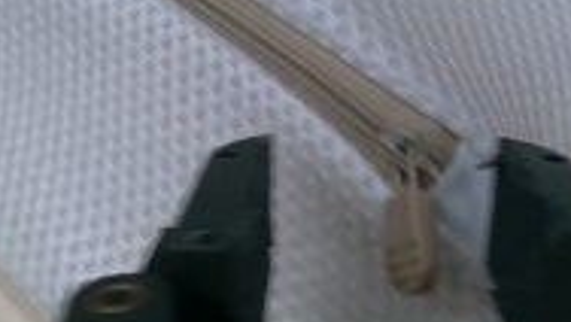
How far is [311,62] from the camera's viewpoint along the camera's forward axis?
114mm

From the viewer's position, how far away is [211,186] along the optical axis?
0.084 m

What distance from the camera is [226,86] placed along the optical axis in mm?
123

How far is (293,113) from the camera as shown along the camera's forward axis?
11.6 cm

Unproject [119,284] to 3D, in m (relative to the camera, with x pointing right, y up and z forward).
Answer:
(-0.017, -0.012, 0.068)

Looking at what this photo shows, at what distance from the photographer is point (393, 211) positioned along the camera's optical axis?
10.1 centimetres

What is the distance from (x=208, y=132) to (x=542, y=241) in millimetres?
66

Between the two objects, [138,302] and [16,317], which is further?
[16,317]

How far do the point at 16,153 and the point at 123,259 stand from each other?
0.041 m

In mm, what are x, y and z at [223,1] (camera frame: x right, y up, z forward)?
(-12, 30, 125)

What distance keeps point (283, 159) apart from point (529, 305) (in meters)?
0.049

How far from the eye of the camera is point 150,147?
0.127m

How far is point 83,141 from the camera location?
13.6cm

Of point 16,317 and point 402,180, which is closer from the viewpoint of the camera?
point 402,180

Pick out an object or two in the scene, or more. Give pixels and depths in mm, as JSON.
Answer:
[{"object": "zipper", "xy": [283, 74], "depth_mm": 117}]

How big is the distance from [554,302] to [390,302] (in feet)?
0.104

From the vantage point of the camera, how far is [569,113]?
12.5 cm

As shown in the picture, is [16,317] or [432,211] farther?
[16,317]
